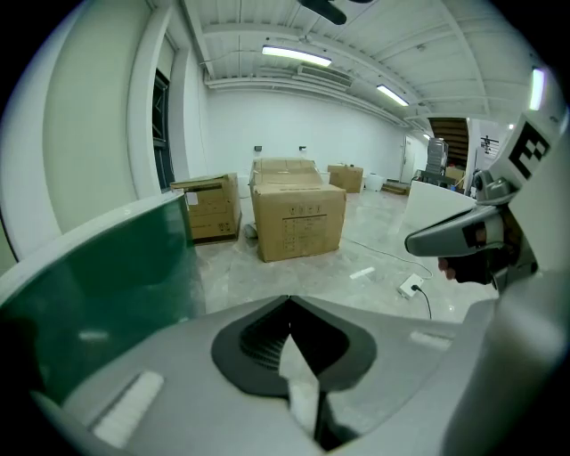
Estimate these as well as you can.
Query: please estimate depth for the surface at (330, 126)
Result: 2.75 m
Query: Of the surface at (378, 166) and the surface at (362, 118), which lies nearer to the camera?
Result: the surface at (362, 118)
Query: Is the separation between the surface at (197, 172) and the camera under 4 m?
Result: yes
Query: Depth check: is the surface at (336, 120) in front of the surface at (407, 253) from the camera's point of view?
Result: no
Query: Give the depth of the surface at (301, 207) relative to the camera.
Result: 0.72 m
Query: distance the surface at (330, 126) and the surface at (407, 253)
Result: 3.32 m
